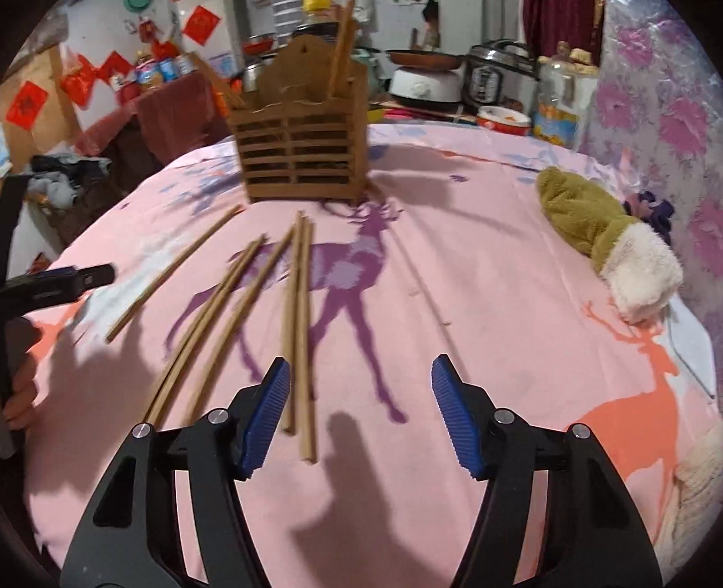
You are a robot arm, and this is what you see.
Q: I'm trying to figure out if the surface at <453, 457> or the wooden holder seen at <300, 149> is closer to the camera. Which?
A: the surface at <453, 457>
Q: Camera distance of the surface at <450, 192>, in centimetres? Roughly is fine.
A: 30 cm
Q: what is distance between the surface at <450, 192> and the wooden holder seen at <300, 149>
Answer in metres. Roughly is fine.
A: 0.17 m
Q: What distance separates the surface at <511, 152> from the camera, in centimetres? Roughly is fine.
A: 41 cm
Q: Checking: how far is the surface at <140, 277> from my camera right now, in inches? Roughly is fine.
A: 9 in
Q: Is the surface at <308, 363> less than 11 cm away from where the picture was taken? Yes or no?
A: no
